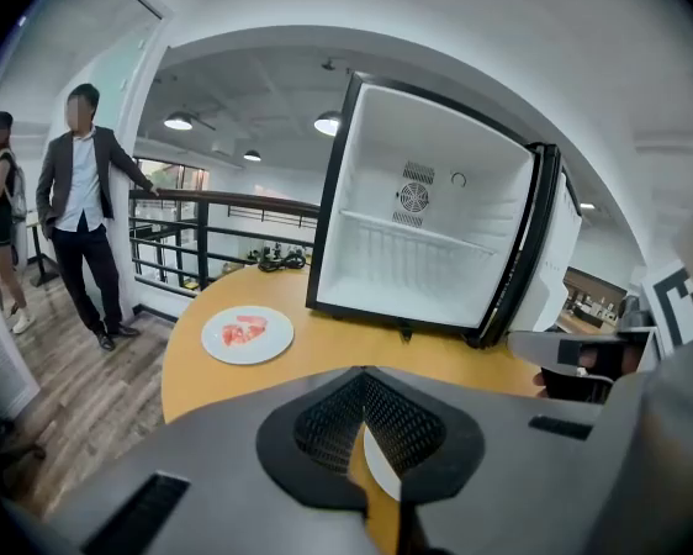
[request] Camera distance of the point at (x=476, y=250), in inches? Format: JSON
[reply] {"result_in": 15.9}
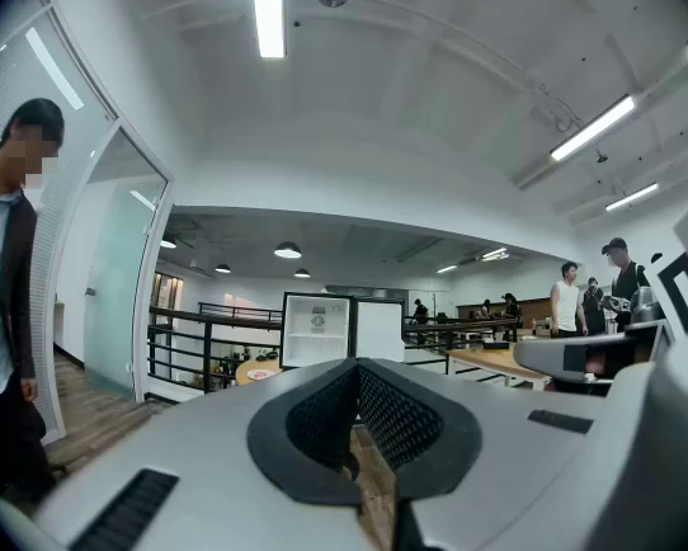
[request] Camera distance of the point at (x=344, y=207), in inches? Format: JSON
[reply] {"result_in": 77.9}
